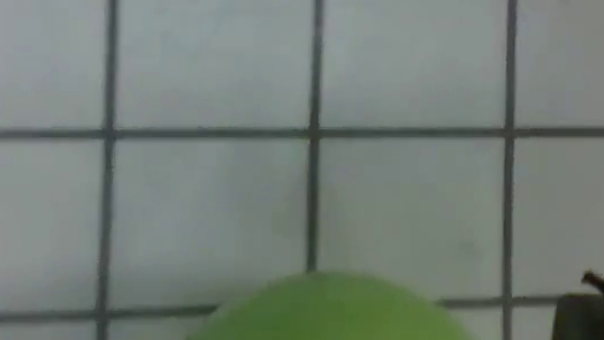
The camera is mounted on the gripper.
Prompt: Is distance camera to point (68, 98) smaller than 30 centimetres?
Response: Yes.

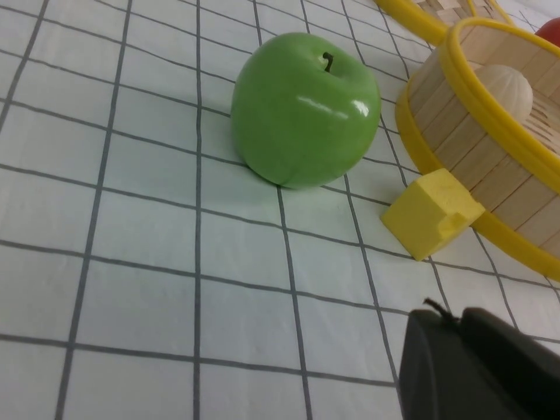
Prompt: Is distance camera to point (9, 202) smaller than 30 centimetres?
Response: Yes.

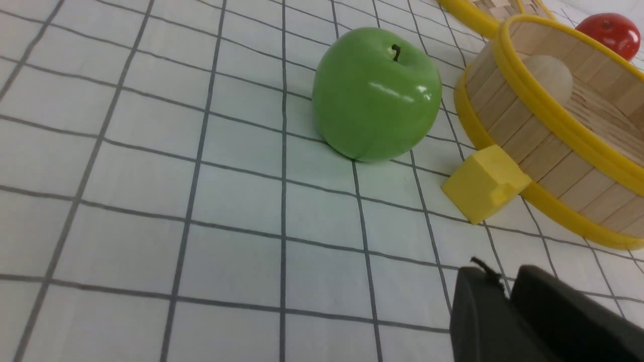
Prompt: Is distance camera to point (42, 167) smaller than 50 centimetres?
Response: Yes.

